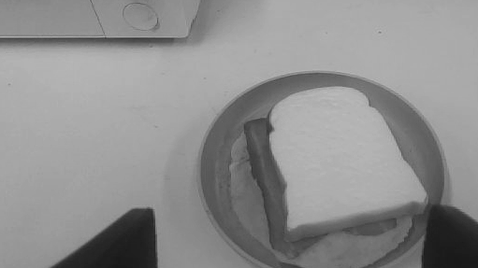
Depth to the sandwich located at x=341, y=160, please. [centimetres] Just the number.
37.1
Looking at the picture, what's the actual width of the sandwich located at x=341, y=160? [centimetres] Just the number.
13.9
